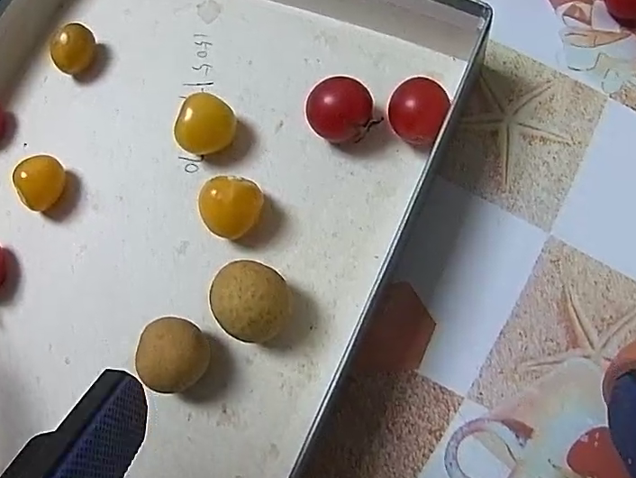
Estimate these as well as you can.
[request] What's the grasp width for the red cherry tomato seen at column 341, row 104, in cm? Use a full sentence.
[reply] The physical width of the red cherry tomato seen at column 341, row 104 comes out to 2.3 centimetres.
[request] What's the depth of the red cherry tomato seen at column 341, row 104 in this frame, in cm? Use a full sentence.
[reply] From the look of it, the red cherry tomato seen at column 341, row 104 is 18.5 centimetres from the camera.
